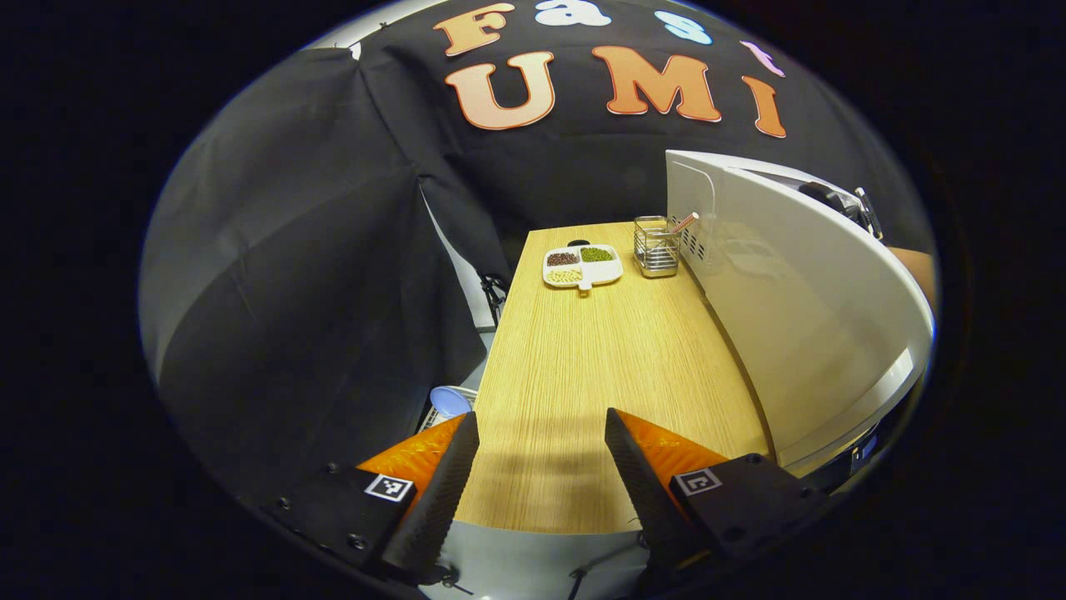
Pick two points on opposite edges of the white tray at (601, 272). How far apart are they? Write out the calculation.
Real size ~ 16.6 cm
Edge pixels: (542, 272), (620, 263)
Size in the image = sqrt((620 - 542)**2 + (272 - 263)**2) = 79 px
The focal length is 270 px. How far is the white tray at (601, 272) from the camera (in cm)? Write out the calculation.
Depth = focal length * real size / size in the image = 270 * 16.6 / 79 = 56.7 cm
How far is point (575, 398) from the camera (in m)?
0.313
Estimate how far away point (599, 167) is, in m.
0.675
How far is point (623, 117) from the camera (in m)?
0.541
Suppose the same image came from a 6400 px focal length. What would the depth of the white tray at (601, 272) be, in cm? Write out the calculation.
Depth = focal length * real size / size in the image = 6400 * 16.6 / 79 = 1344.8 cm
